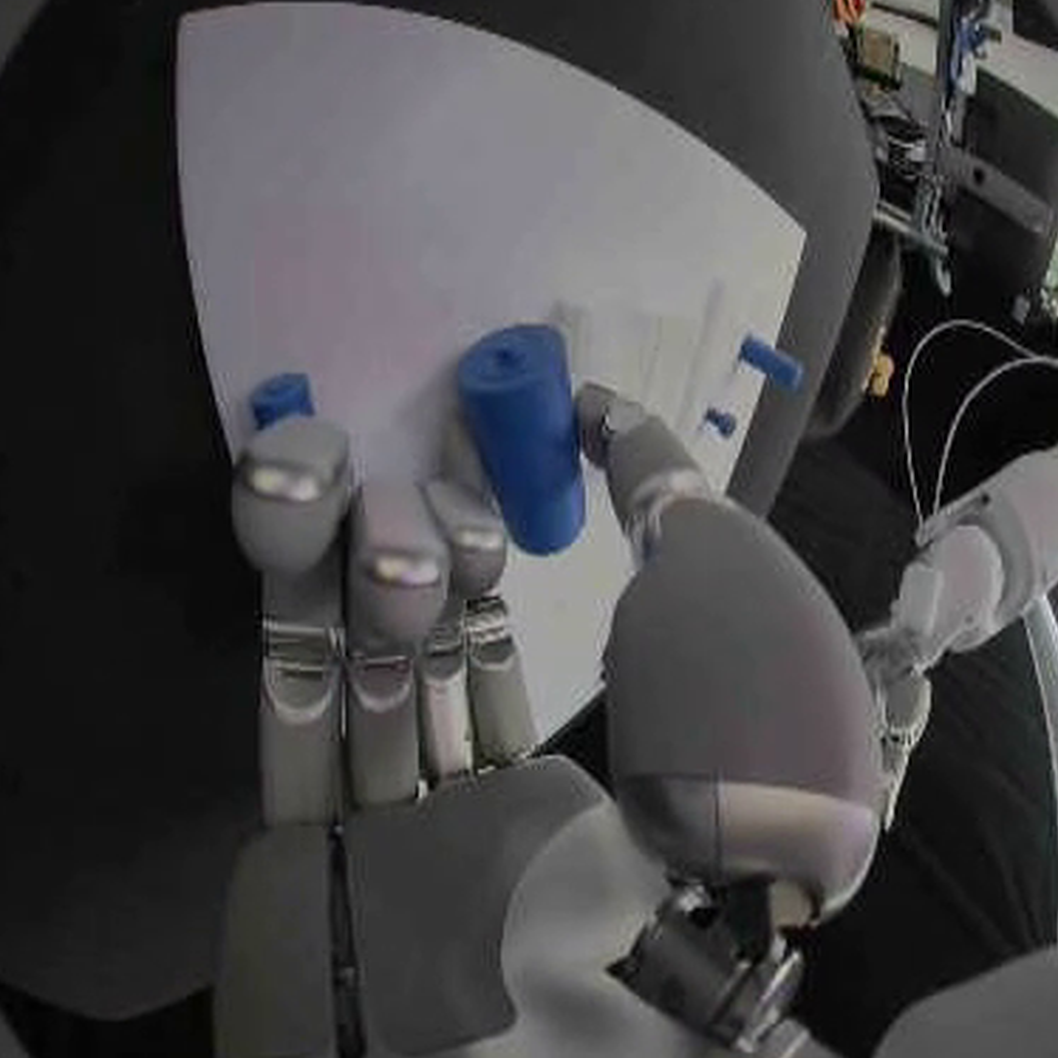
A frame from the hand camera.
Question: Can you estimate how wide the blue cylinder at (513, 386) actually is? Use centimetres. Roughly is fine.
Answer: The span of the blue cylinder at (513, 386) from edge to edge is 3 centimetres.

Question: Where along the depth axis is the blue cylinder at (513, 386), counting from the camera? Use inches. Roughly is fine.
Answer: The depth of the blue cylinder at (513, 386) is 4 inches.

